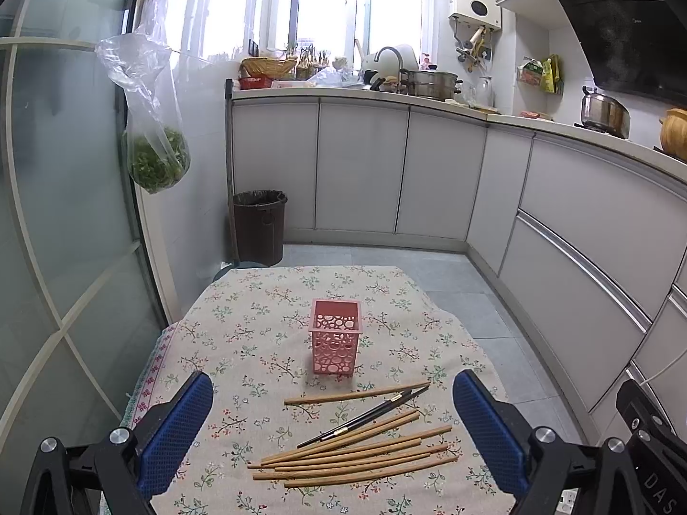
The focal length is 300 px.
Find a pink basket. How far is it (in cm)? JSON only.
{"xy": [338, 349], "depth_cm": 44.6}
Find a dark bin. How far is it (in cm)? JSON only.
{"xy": [258, 211], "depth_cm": 112.2}
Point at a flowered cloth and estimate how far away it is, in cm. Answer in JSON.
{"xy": [245, 334], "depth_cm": 54.6}
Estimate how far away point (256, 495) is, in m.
0.293
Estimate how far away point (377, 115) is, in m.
1.138
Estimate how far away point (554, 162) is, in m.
0.721
